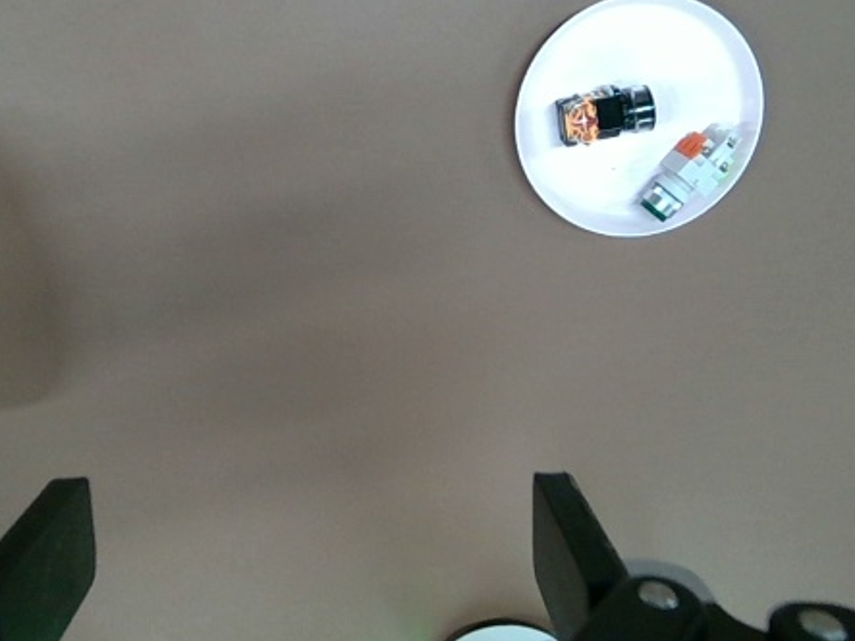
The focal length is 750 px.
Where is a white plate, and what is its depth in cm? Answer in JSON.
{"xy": [662, 41], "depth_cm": 55.2}
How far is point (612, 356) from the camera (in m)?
0.63
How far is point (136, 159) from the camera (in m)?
0.60
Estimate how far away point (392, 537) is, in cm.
69.1
